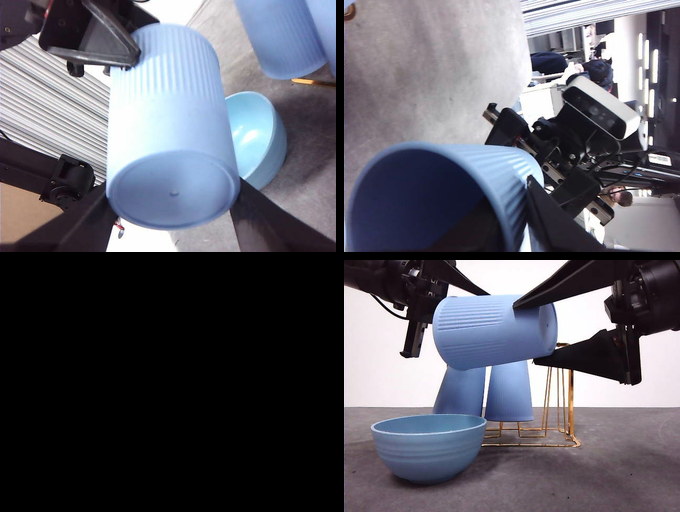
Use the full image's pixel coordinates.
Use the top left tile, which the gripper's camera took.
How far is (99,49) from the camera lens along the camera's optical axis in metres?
0.128

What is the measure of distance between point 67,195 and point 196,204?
1.220ft

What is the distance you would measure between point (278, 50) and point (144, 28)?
151mm

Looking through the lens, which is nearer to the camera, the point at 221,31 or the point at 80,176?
the point at 80,176

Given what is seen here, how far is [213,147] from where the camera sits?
8.7 cm

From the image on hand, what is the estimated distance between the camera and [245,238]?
0.093 metres

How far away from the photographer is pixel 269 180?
8.90 inches

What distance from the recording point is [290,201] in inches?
8.66

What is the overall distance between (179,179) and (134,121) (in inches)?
1.11

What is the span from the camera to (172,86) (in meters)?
0.097

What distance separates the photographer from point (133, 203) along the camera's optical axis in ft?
0.311

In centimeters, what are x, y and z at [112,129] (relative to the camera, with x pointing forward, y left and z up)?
(10.0, 2.5, -0.2)

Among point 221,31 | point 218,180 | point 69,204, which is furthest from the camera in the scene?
point 221,31

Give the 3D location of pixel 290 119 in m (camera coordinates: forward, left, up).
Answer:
(0.267, -0.134, 0.007)

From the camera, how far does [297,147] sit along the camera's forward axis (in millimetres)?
244

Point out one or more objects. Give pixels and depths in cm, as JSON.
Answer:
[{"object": "cup", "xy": [167, 121], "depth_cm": 8.7}, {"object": "bowl", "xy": [257, 136], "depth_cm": 27.7}]

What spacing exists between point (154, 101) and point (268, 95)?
26.3 cm

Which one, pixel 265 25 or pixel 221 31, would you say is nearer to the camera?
pixel 265 25
